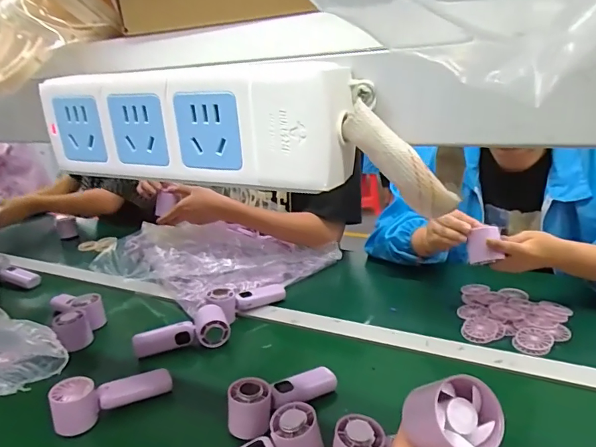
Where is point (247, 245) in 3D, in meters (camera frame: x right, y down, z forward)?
(-0.118, 0.052, 1.043)

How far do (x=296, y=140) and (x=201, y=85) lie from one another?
51mm

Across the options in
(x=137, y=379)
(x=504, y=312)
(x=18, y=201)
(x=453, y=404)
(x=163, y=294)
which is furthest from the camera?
(x=18, y=201)

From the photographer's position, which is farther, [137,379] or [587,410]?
[587,410]

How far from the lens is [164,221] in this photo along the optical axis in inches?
40.60

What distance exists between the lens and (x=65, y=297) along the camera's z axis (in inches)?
34.89

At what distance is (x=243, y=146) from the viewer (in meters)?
0.20

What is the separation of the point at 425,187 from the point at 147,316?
989mm

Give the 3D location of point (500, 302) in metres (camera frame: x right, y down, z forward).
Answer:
(0.358, 0.139, 0.795)

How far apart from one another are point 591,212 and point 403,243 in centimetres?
34.6

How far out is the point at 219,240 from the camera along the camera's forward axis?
104.3cm

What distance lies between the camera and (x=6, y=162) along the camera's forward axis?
5.664 feet

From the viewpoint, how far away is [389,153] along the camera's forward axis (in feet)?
0.59

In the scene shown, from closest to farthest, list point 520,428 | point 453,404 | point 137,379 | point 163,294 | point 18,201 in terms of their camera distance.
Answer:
point 453,404 → point 137,379 → point 163,294 → point 520,428 → point 18,201

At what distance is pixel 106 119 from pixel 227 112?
7.5cm

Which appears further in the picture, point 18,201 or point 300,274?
point 18,201

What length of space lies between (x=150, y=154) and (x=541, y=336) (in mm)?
689

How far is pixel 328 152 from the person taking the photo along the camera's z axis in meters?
0.18

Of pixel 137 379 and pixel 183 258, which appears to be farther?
pixel 183 258

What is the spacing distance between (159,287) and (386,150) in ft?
2.80

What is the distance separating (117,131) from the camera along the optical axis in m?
0.23

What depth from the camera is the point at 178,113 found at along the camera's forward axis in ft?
0.67

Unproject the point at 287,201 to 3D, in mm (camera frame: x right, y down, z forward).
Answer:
(-28, -56, 1126)
